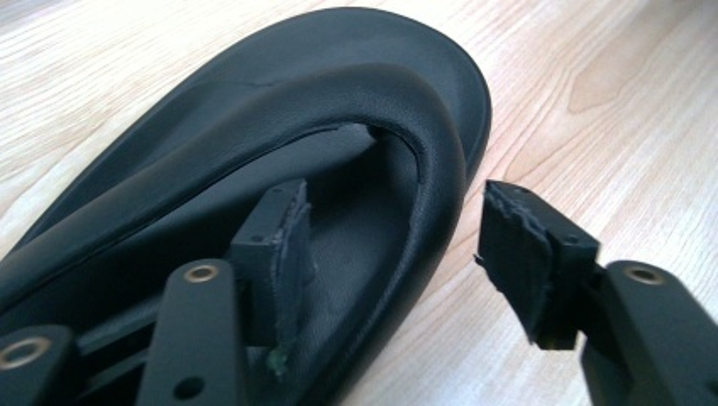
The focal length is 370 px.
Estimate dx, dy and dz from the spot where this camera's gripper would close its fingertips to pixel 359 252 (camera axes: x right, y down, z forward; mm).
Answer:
(-10, 10, 10)

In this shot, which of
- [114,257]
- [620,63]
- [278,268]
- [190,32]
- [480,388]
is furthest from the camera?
[620,63]

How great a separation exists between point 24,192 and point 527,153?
0.678ft

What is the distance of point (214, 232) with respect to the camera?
0.118 m

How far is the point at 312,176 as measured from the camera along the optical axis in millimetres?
132

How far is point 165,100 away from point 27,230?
6.6cm

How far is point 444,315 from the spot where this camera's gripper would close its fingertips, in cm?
5.2

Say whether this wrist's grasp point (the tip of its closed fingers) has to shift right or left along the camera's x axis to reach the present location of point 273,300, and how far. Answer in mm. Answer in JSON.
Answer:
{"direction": "left", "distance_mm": 27}

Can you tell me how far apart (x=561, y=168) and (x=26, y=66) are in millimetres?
236

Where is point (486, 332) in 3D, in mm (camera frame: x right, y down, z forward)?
(50, 51, 142)

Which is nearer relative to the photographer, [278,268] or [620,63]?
[278,268]

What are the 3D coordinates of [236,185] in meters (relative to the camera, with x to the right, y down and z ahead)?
(-0.041, -0.006, 0.126)

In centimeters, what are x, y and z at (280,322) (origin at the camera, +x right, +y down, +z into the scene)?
(-1.5, 2.4, 7.2)

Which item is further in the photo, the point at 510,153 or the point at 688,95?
the point at 688,95

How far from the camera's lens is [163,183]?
8.4 centimetres

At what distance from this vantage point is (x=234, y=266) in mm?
70

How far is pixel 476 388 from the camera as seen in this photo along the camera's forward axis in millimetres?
134

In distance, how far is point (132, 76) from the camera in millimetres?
154

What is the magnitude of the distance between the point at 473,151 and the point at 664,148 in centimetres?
11.2

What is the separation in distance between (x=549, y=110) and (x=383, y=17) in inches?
3.71

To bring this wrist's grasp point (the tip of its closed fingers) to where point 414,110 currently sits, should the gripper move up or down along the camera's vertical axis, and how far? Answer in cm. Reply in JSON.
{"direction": "up", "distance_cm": 2.9}

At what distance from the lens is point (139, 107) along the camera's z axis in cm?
15.0

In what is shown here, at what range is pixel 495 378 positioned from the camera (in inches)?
5.38

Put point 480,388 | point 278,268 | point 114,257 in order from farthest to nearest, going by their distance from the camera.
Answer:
point 480,388
point 114,257
point 278,268

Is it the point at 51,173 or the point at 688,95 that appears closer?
the point at 51,173

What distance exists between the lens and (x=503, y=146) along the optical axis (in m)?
0.172

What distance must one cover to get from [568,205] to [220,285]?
0.159 meters
